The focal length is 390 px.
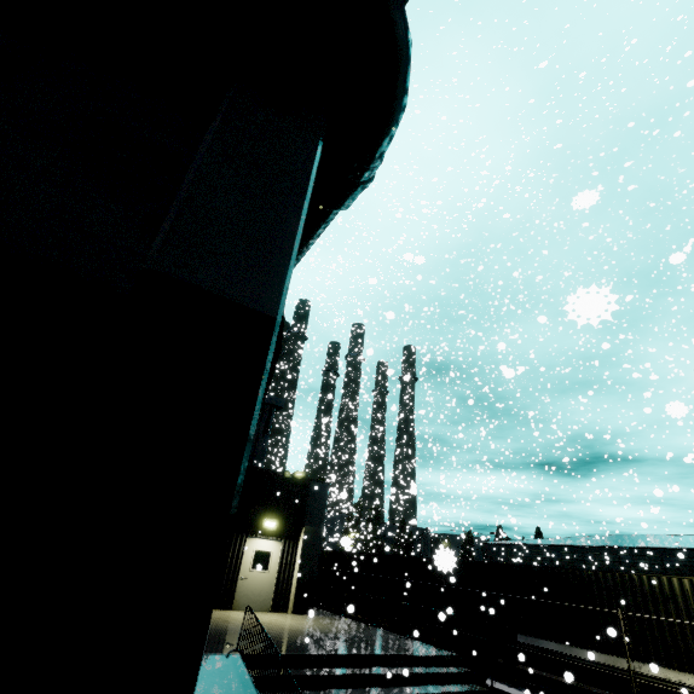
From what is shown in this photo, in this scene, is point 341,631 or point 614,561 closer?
point 341,631

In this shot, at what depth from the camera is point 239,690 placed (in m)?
7.13

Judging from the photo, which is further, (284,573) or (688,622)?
(284,573)

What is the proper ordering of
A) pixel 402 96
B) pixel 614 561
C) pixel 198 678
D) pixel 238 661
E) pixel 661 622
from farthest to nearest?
pixel 614 561
pixel 661 622
pixel 238 661
pixel 198 678
pixel 402 96

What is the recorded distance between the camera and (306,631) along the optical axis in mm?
11836

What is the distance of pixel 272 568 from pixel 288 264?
620 inches

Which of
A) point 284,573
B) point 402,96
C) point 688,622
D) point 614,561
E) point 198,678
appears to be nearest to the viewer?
point 402,96

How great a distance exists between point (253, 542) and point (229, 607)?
2.22m

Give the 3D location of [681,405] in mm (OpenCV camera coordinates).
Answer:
(2415, 424, 2756)

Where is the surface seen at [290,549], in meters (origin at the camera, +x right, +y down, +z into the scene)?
(-2.31, 8.37, 16.06)

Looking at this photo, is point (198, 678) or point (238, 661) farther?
point (238, 661)

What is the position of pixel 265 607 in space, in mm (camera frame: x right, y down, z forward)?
(-3106, 9946, 14847)

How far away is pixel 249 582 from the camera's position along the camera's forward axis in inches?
586

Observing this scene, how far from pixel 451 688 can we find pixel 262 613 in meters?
7.50

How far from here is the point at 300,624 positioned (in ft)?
42.7

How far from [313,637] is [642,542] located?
46.8 meters

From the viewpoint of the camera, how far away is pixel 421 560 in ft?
68.0

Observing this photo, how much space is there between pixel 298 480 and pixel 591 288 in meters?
17.3

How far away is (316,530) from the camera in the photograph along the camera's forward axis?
1667cm

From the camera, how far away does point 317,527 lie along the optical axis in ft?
54.9

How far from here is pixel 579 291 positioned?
1485mm

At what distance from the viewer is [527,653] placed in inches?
570

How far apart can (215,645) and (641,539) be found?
173ft
